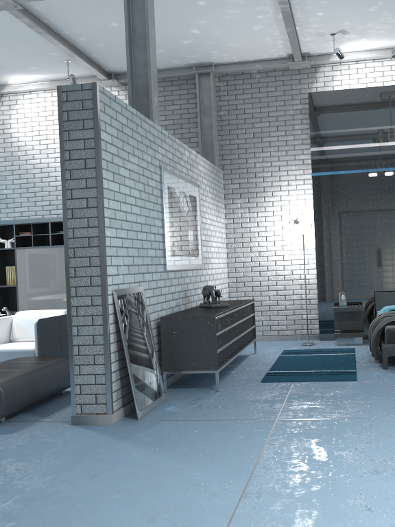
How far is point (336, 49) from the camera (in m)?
7.699
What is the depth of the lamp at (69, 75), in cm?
830.7
